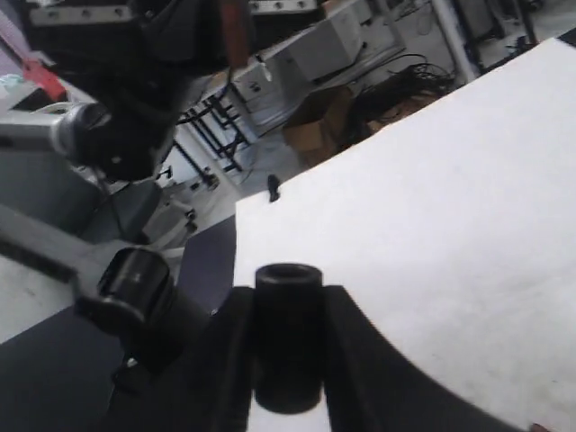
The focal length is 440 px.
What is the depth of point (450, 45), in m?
1.895
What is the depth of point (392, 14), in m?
2.984
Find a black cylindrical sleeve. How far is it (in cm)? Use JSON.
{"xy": [288, 347], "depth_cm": 10.3}
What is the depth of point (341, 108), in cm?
224.9
